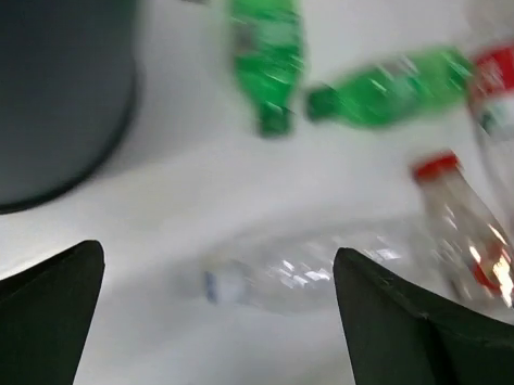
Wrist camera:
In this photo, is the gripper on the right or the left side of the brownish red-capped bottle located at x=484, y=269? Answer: left
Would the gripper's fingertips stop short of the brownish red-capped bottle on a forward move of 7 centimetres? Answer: yes
